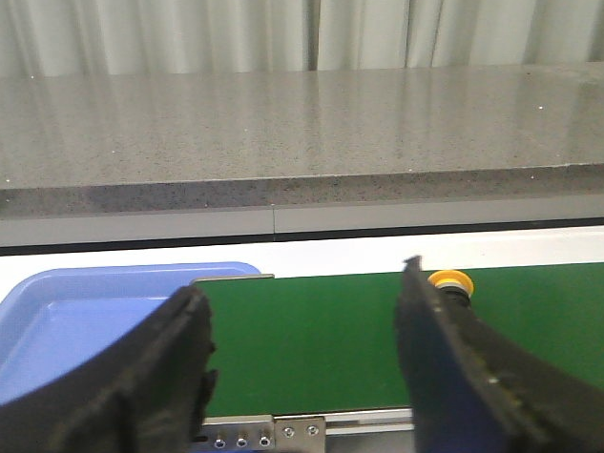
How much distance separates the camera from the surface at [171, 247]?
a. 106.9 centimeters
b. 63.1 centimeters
b
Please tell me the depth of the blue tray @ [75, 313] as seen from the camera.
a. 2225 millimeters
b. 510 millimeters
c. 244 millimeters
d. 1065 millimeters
b
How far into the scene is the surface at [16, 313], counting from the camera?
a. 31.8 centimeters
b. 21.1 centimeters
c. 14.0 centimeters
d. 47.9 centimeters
d
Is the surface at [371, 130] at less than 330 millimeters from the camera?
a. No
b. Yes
a
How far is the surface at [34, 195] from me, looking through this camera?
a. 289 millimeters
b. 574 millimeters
b
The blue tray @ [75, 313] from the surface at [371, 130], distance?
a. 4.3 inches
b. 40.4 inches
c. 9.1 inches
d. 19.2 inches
d
